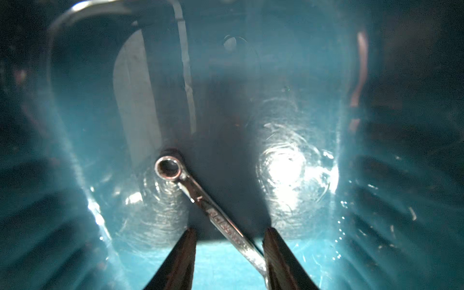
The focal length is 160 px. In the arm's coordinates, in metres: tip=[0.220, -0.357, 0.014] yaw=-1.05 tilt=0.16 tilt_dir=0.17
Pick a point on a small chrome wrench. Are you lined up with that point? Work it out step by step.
Small chrome wrench: at (213, 213)
Going straight down, the gripper lands at: (230, 235)
Offset right in the image ≈ -0.009 m
Offset up in the image ≈ 0.016 m
Image right, in the arm's axes = (cos(yaw), sin(yaw)) = (cos(-1.05), sin(-1.05)) = (0.498, -0.867)
Image up, in the arm's axes = (-sin(yaw), cos(yaw)) = (0.867, 0.498)
Move = offset right × image right + offset up × image up = -0.009 × (0.498, -0.867) + 0.016 × (0.867, 0.498) = (0.009, 0.016) m
Target = tip + move = (0.220, -0.357) + (0.009, 0.016) = (0.229, -0.341) m
Distance to move = √(0.009² + 0.016²) = 0.018 m
Lined up (within 0.02 m)? 0.018 < 0.02, so yes
